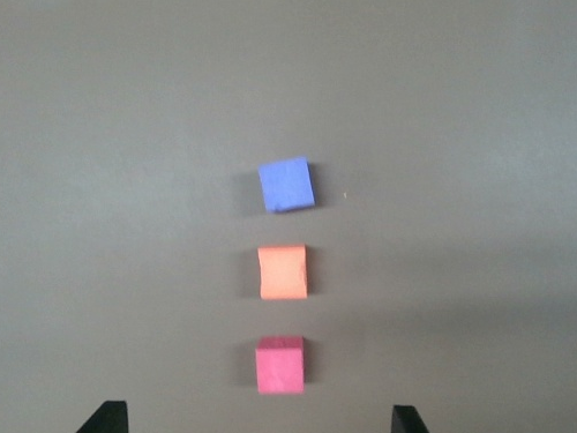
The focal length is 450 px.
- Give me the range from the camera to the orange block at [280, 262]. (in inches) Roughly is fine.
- 22 inches
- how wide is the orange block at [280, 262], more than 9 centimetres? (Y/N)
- N
